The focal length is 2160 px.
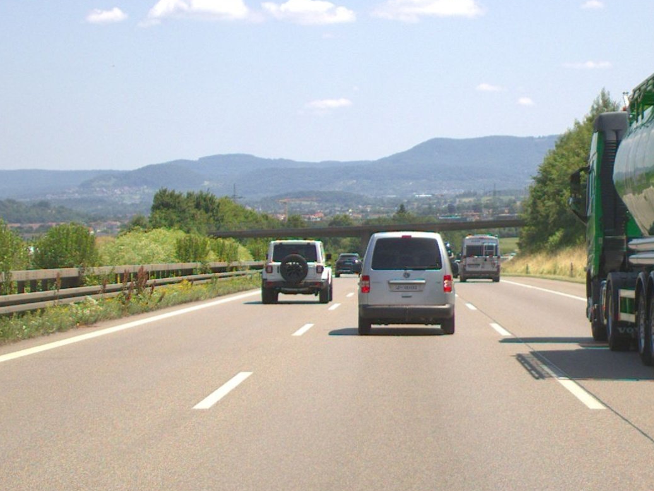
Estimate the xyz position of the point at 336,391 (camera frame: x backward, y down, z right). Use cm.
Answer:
(-2245, 151, 10)

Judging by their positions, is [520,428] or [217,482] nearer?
[217,482]

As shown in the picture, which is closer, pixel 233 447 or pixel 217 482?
pixel 217 482

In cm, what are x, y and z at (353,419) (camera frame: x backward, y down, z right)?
(-1901, 151, 24)

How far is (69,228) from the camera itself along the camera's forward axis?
46568 mm

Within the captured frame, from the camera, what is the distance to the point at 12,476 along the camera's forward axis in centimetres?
1426

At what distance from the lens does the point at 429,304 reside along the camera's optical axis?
3658 cm

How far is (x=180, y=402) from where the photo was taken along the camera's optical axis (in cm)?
2099

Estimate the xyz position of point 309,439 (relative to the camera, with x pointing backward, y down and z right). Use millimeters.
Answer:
(-16964, 1512, -135)

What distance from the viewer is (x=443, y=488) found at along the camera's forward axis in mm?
13578

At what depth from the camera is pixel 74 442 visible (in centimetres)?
1667

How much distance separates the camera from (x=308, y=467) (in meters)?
14.8

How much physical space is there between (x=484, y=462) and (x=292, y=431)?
2.83m

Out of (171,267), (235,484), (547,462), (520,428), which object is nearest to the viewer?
(235,484)

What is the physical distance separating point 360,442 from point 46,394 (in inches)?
245

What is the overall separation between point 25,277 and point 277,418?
19.7m

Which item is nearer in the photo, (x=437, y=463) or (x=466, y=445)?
(x=437, y=463)

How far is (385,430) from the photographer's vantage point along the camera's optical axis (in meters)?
17.8

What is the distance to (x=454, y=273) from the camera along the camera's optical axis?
3672 cm

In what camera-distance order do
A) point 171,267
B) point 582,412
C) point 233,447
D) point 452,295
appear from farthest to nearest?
1. point 171,267
2. point 452,295
3. point 582,412
4. point 233,447

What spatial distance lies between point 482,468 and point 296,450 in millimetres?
1768

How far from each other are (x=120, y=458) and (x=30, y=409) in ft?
15.5

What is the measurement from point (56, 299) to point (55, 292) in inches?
12.3
